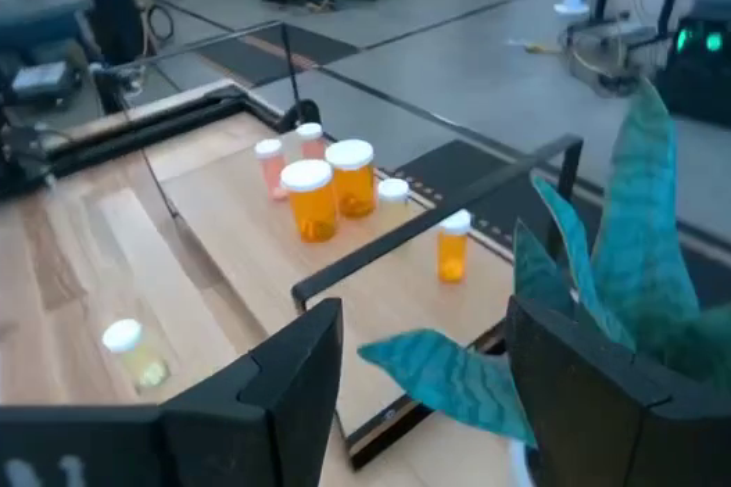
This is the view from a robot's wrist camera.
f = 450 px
Prompt: From the camera's view, is the claim 'the orange medicine bottle seen at (x=305, y=176) is not right of the small pale bottle seen at (x=146, y=366)' mistaken? Return JSON.
Response: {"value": "yes"}

Prompt: If the photo were rotated 180 degrees, would the orange medicine bottle seen at (x=305, y=176) be to the right or left of the small pale bottle seen at (x=146, y=366)? Return JSON.
Response: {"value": "left"}

